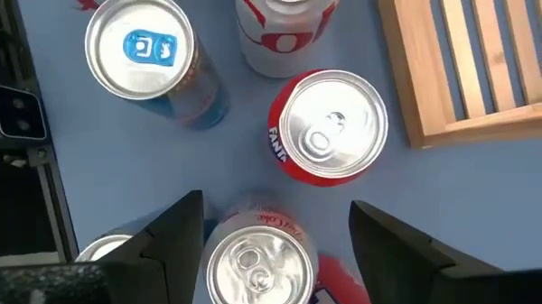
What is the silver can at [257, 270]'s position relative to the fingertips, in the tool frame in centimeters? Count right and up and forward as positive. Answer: -1.0, -4.6, 2.2
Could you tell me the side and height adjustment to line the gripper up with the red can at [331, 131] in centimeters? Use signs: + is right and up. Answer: 2.6, 2.0
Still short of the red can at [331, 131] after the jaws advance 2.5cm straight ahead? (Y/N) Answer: Y.
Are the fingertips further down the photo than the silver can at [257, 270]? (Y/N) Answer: N.
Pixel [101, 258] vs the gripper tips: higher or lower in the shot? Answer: Lower.
